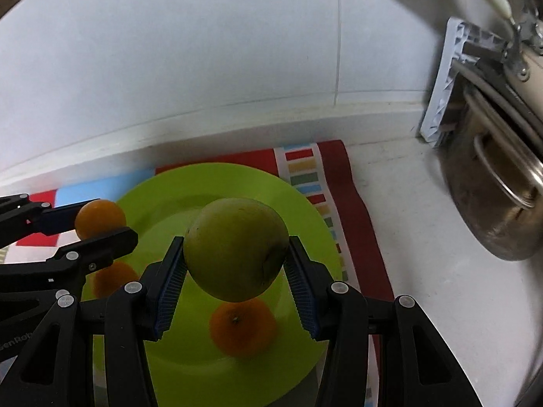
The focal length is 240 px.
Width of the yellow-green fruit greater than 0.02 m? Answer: yep
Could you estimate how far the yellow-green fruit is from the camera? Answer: ~0.090 m
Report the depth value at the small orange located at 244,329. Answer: ~0.116 m
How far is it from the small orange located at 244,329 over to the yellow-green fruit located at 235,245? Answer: ~0.066 m
